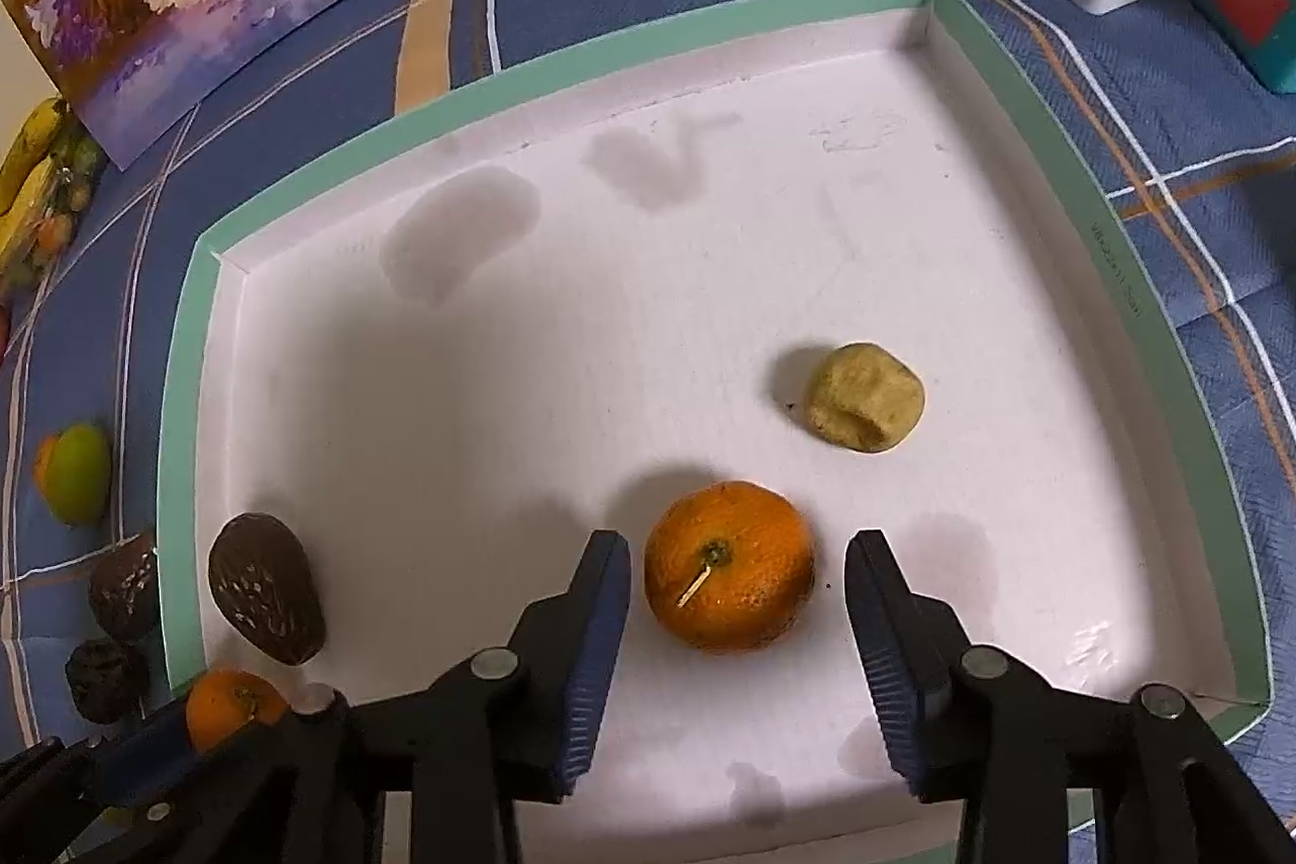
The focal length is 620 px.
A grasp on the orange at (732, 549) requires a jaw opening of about 3 cm.
